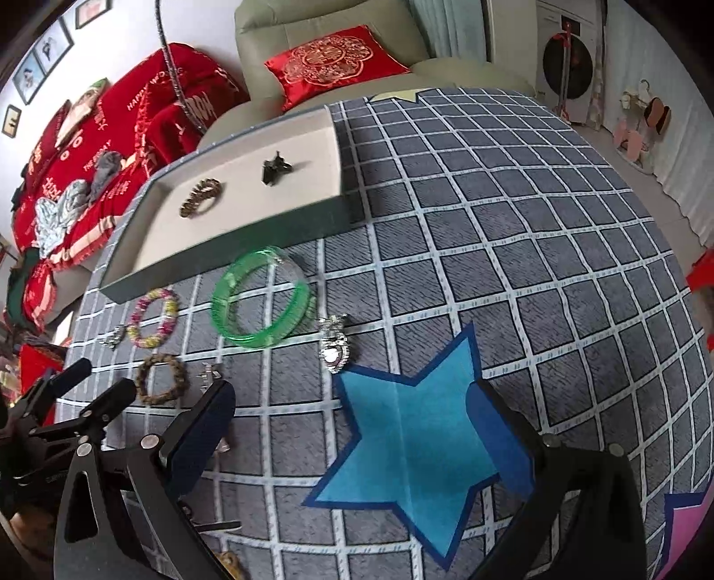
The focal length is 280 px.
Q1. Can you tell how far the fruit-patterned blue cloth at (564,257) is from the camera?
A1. I can't find the fruit-patterned blue cloth in this picture.

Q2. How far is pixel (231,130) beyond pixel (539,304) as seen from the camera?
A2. 42.9 centimeters

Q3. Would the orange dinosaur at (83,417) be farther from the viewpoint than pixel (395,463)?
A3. I can't spot any orange dinosaur.

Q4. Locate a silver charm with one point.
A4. (335,344)

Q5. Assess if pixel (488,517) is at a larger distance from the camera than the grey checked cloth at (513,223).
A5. no

